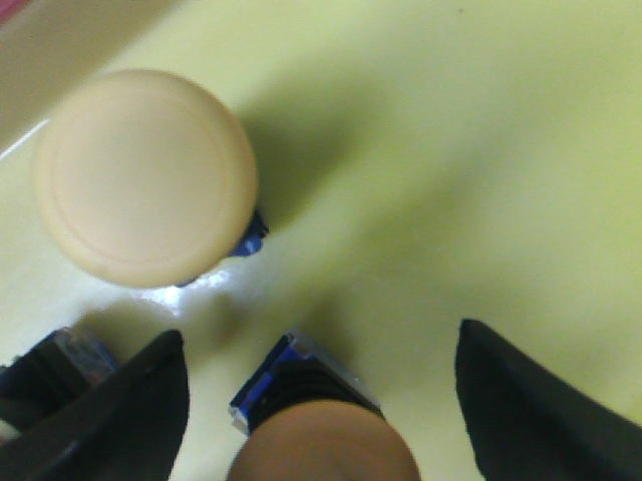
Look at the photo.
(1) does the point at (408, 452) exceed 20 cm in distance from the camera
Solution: no
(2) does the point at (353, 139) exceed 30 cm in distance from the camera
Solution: no
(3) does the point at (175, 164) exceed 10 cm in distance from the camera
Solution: no
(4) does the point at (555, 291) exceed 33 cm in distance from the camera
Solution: no
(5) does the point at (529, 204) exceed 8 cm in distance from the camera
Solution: yes
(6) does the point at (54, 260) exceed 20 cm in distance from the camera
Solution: no
